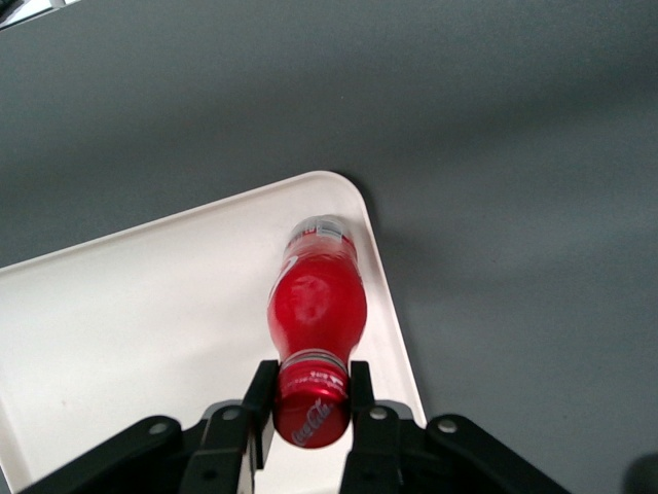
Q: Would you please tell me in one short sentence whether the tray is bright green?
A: No, the tray is not bright green.
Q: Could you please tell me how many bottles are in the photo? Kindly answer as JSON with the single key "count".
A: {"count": 1}
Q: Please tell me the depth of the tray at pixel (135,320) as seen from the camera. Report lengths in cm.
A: The distance from the camera to the tray at pixel (135,320) comes out to 32.9 centimetres.
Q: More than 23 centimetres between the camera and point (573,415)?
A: Yes.
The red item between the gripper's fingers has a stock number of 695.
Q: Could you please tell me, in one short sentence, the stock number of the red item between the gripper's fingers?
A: The stock number of the red item is 695.
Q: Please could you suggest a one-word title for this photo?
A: Grasp
